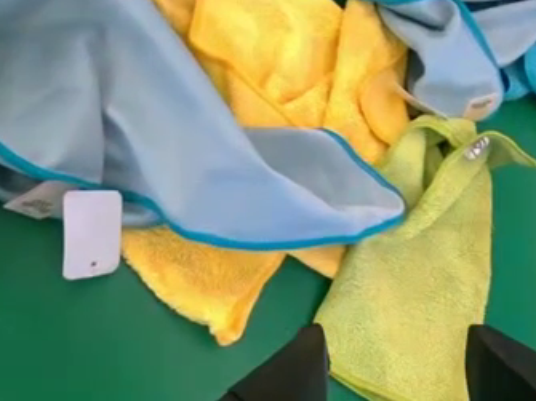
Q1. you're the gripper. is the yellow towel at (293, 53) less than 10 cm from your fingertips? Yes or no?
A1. no

